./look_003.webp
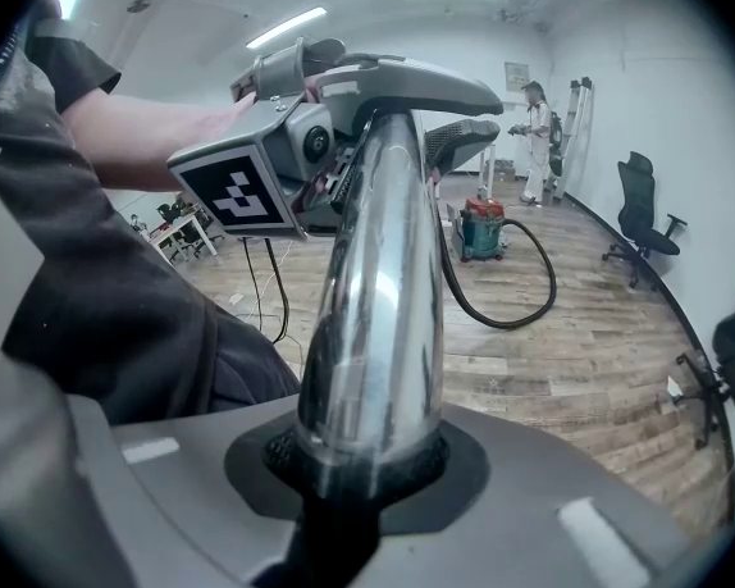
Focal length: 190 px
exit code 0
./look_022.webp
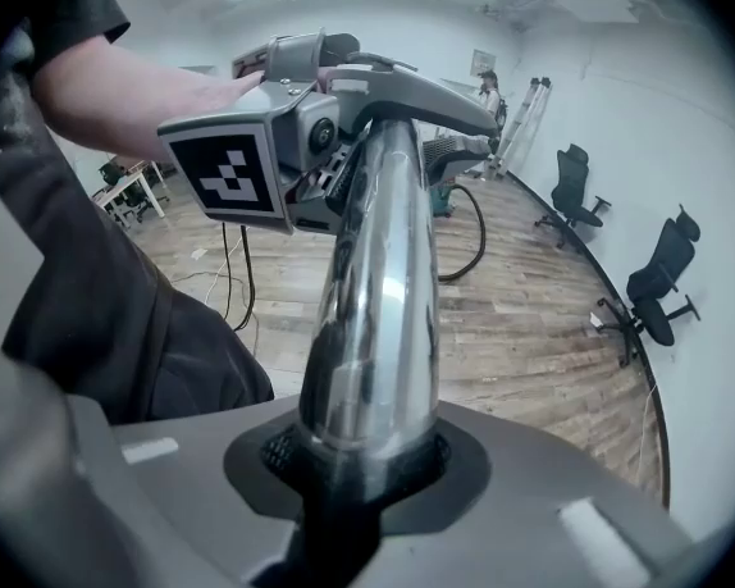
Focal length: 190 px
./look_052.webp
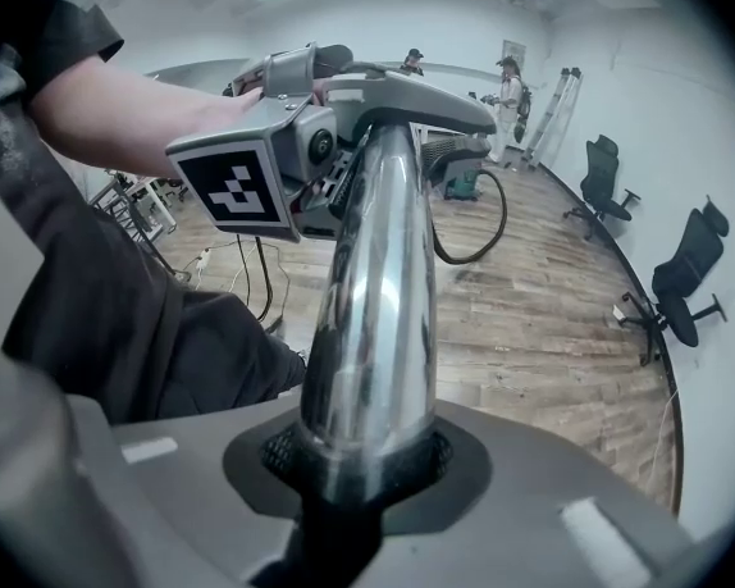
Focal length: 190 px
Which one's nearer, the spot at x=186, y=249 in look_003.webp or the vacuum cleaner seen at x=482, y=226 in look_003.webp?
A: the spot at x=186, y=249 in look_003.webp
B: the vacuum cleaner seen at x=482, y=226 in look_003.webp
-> B
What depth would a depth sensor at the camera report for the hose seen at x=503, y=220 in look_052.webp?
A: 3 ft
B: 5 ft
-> B
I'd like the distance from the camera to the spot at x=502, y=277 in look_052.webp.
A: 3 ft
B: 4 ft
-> B
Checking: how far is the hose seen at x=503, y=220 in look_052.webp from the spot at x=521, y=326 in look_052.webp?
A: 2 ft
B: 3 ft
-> B
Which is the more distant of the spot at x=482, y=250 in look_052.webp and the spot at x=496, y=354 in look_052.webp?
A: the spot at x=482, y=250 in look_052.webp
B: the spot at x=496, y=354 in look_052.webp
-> A
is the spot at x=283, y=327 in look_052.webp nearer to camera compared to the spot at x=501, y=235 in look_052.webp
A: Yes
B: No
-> A
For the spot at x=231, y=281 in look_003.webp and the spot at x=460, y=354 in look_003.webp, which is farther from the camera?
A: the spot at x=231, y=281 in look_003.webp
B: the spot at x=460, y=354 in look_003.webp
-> A
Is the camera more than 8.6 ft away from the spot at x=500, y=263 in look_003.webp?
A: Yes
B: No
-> B
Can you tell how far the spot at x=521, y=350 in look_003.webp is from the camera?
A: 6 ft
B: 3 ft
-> B
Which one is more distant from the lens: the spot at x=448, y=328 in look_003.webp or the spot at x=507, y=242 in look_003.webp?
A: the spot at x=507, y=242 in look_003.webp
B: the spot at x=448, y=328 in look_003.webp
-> A
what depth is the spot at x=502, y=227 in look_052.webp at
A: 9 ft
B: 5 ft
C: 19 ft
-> B
